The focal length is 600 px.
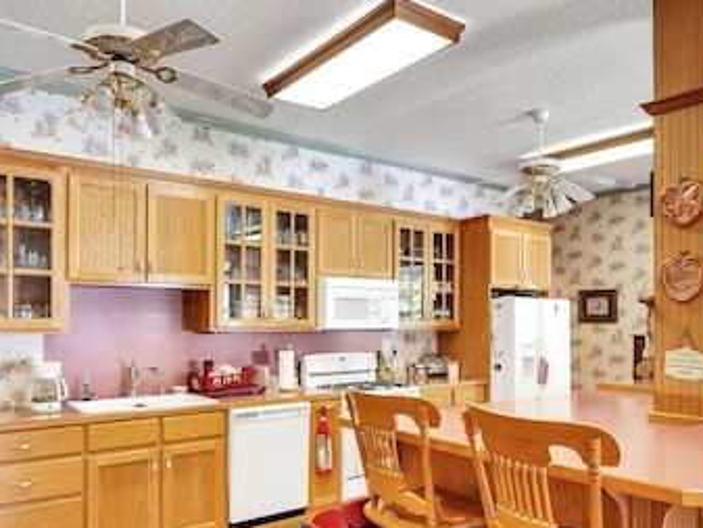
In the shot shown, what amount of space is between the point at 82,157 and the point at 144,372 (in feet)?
4.51

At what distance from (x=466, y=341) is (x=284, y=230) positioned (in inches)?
78.3

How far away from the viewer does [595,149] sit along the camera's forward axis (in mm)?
4456

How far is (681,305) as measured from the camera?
236 centimetres

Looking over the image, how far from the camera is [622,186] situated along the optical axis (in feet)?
19.5

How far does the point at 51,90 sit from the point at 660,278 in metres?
3.42

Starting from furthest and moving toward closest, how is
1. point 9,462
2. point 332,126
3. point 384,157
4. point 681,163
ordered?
point 384,157 → point 332,126 → point 9,462 → point 681,163

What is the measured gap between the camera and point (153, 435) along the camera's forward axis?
3.30 meters

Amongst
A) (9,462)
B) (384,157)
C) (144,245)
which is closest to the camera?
(9,462)

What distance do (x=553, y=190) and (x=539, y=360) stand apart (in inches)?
70.1

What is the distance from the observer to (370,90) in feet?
12.1

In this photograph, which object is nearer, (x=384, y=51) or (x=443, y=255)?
(x=384, y=51)

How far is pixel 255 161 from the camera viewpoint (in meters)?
4.46

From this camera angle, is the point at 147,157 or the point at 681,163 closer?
the point at 681,163

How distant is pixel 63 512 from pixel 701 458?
2900 millimetres

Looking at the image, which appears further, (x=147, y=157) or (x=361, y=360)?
(x=361, y=360)

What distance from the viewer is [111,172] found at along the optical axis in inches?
141

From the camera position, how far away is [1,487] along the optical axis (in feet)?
9.40

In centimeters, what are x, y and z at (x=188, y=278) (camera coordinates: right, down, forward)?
(-102, 10, 383)

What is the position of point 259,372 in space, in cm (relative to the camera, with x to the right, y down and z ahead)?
(-65, 78, 424)

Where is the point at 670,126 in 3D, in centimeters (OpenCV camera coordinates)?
(128, -54, 244)

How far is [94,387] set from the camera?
146 inches

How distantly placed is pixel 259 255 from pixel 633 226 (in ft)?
12.6
